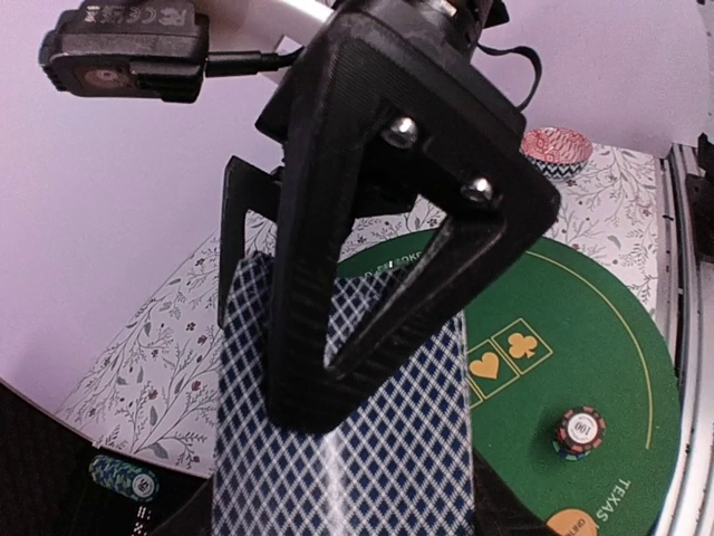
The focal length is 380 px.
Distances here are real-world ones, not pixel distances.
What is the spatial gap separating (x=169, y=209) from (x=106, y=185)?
123 mm

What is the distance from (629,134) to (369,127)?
765 millimetres

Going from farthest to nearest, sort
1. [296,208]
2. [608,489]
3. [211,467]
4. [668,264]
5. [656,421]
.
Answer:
[668,264] > [211,467] > [656,421] > [608,489] > [296,208]

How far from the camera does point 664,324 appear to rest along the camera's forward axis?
1.065 feet

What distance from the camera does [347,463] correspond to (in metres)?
0.07

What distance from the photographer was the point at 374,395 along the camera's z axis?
0.253 ft

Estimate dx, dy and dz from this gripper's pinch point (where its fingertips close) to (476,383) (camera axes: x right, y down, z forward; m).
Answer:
(0.121, 0.067, 0.257)

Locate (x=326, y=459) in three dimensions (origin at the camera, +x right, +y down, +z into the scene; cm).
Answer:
(-0.6, 3.9, 6.9)

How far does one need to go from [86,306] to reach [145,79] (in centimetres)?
55.7

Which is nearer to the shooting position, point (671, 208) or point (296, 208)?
point (296, 208)

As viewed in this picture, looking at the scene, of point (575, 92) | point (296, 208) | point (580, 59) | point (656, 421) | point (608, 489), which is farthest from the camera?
point (575, 92)

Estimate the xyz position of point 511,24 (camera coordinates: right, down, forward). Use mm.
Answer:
(288, -437, 561)

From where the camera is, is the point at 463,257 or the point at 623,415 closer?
the point at 463,257

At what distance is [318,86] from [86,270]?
1.950ft

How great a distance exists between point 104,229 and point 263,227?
0.889ft

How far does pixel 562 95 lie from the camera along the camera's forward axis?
60.4 cm

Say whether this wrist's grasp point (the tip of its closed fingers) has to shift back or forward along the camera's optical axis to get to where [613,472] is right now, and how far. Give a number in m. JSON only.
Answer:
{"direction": "forward", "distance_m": 0.151}

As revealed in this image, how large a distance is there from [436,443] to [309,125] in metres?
0.07

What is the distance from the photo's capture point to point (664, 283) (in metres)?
0.37

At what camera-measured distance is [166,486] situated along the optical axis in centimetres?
33.1

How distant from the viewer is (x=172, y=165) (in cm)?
57.8

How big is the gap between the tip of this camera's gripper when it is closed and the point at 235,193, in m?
0.12

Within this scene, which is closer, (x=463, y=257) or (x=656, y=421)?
(x=463, y=257)

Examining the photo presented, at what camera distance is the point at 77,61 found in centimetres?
7.7

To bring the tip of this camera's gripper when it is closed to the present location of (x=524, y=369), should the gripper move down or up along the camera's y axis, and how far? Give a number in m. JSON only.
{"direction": "down", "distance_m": 0.054}

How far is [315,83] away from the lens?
0.06 meters

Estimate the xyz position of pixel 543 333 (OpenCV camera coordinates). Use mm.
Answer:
(202, 74, 366)
